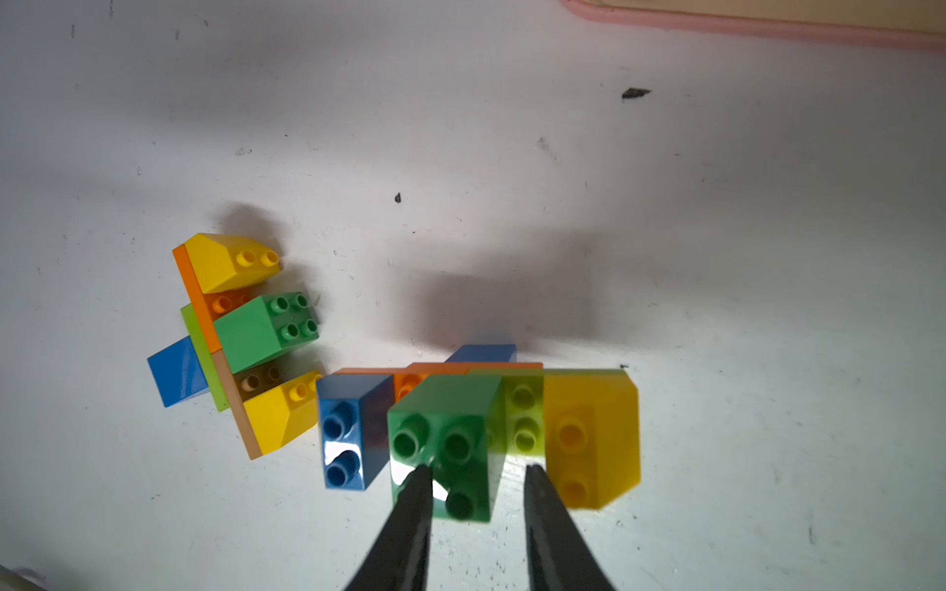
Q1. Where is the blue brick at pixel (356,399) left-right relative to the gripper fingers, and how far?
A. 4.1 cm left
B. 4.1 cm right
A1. A. 4.1 cm left

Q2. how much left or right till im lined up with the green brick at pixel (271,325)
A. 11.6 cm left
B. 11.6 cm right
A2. A. 11.6 cm left

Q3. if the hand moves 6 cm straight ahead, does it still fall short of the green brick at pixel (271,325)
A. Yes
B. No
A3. A. Yes

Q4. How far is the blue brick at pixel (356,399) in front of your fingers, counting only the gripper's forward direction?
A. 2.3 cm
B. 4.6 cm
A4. A. 2.3 cm

